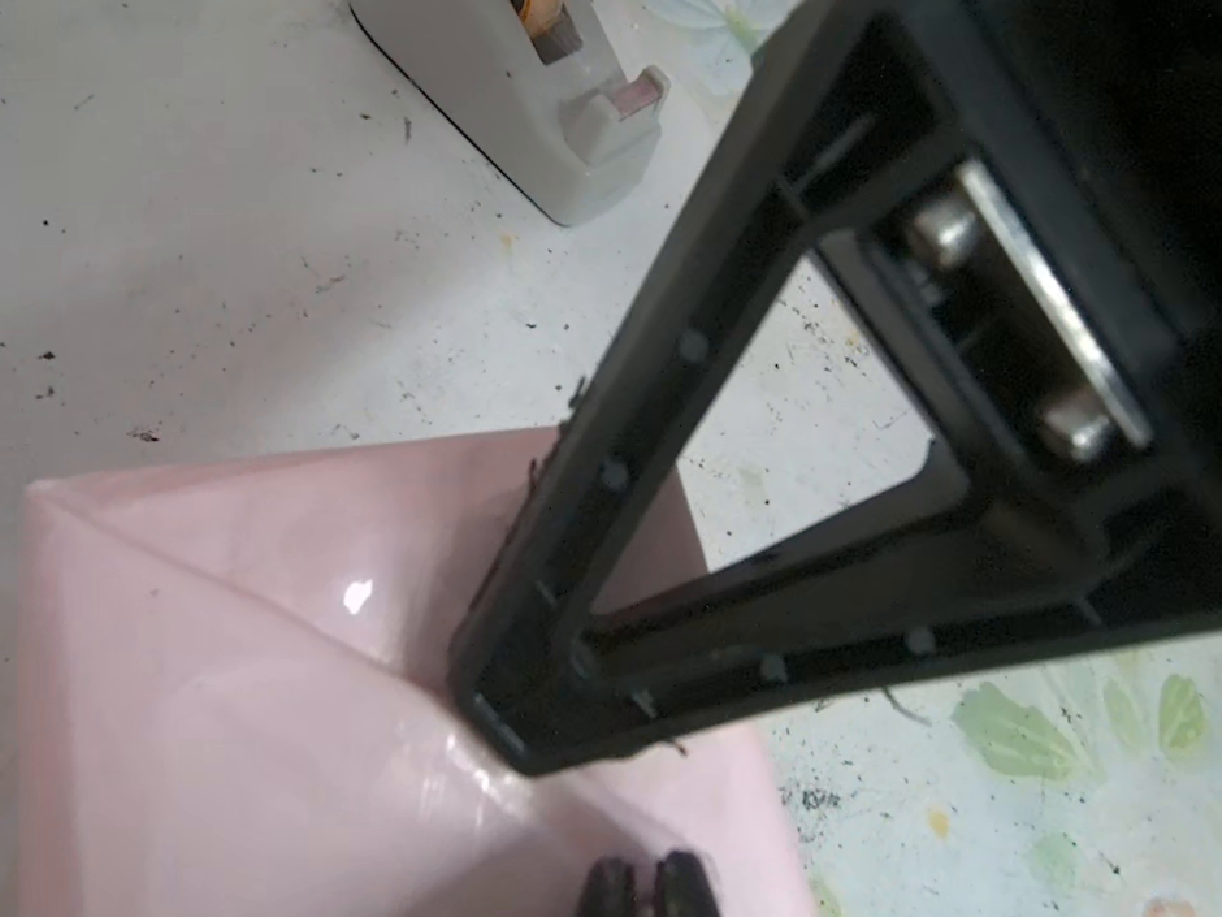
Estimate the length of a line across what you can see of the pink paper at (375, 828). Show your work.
Actual span ≈ 8.3 cm
Opposite edges: (22, 831), (789, 825)
Span in the image = √((789 - 22)² + (831 - 825)²) = 767 px
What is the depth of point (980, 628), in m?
0.086
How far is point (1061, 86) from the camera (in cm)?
6.8
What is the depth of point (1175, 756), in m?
0.330
